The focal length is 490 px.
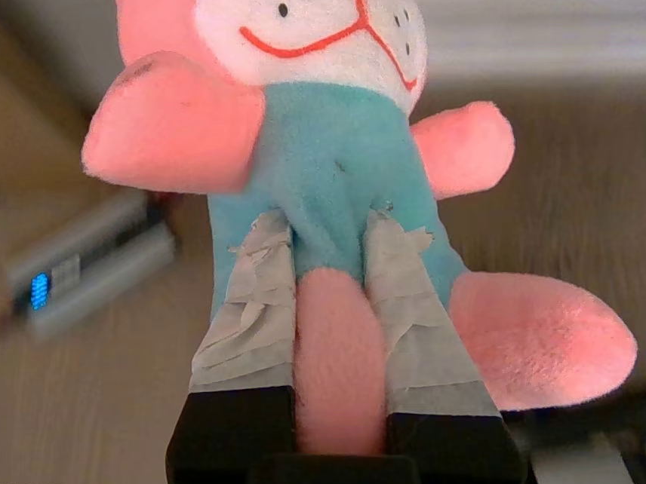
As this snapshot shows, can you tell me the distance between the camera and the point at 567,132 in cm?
80.8

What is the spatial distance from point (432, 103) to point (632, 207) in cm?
35.1

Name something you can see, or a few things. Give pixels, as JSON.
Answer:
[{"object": "pink plush toy", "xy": [333, 165]}]

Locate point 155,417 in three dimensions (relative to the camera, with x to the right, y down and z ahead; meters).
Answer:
(-0.231, 0.242, 0.652)

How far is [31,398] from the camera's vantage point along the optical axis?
629mm

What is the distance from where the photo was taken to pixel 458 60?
2.350 ft

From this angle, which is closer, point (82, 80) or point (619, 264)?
point (82, 80)

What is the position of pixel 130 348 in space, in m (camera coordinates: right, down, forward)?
(-0.269, 0.149, 0.657)

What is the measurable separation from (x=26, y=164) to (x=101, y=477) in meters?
0.424

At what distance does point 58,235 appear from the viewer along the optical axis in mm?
646

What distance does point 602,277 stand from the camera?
2.572ft

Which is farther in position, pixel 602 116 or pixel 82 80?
pixel 602 116

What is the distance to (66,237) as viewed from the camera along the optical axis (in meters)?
0.614

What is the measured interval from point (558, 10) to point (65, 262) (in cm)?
77.8

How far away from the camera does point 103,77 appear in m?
0.572

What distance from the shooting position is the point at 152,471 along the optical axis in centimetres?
64.4

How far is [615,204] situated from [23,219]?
0.888 m
